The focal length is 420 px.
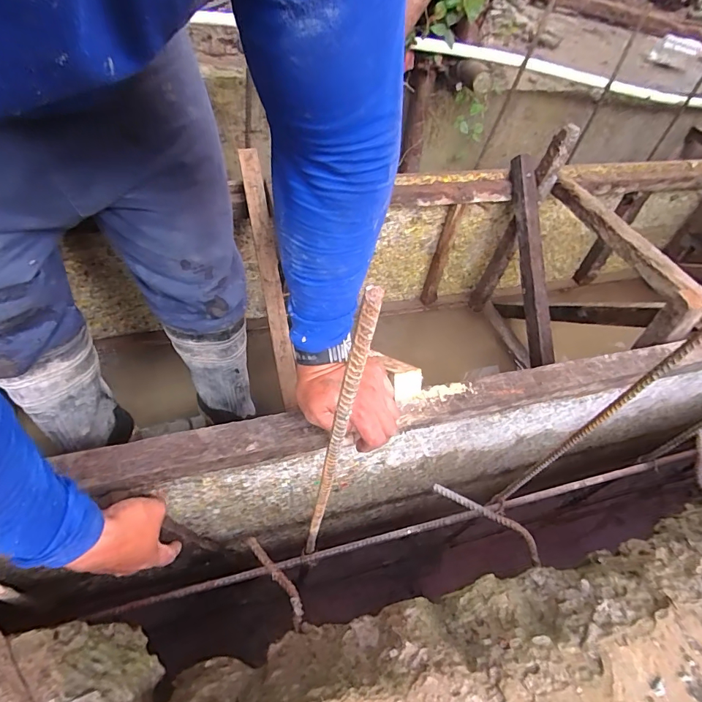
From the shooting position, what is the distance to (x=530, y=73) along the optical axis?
101.7 cm

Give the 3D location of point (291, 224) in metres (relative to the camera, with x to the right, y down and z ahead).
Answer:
(-0.056, -0.120, 0.394)

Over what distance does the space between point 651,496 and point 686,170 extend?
0.84 meters

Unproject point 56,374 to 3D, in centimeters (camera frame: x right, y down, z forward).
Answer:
(-50.1, 4.0, 71.1)

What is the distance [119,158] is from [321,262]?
28.3cm

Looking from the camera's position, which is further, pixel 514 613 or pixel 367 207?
pixel 514 613

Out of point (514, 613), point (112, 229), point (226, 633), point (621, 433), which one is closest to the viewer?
point (514, 613)

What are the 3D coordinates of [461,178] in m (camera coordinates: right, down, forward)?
(0.262, -0.412, 0.994)

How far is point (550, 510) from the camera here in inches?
36.40

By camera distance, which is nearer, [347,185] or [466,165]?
[347,185]

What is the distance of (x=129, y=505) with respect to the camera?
436 millimetres

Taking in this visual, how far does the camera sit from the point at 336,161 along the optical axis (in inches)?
13.16

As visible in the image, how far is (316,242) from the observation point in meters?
0.39

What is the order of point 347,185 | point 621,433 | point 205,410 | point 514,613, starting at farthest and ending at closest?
1. point 205,410
2. point 621,433
3. point 514,613
4. point 347,185

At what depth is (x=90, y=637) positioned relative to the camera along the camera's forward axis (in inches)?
14.17

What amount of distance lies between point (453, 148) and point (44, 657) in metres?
1.16

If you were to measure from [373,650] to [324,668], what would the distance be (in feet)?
0.16

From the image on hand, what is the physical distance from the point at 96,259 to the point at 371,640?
897 millimetres

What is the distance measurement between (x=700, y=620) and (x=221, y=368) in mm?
752

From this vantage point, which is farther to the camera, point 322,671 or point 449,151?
point 449,151

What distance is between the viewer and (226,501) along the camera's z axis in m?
0.60

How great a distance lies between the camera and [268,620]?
0.76 meters

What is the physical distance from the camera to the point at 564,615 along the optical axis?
1.321ft
